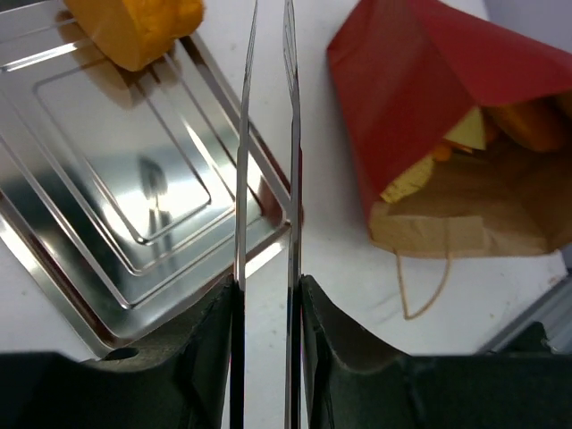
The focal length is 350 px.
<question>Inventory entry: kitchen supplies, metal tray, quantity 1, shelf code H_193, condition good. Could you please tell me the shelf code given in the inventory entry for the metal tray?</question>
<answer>H_193</answer>
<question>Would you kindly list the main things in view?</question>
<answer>In view are a shiny metal tray, an orange-yellow object, a red paper bag with a brown inside and colourful items in it, a white surface, and the dark gripper.</answer>
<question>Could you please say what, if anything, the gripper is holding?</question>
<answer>The gripper does not appear to be holding anything between its fingers.</answer>
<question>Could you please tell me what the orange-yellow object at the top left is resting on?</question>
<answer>The orange-yellow object is on the shiny metal tray.</answer>
<question>How far apart, point to point, are the point located at <134, 27> and the tray located at <134, 206> (inches)? A rough figure will do.</question>
<answer>6</answer>
<question>Can you tell me which is farther away, point <407, 287> or point <32, 307>?</question>
<answer>point <407, 287></answer>
<question>What's the length of the vector from the bag located at <420, 89> to point <32, 307> (inches)? A rough figure will do.</question>
<answer>15</answer>
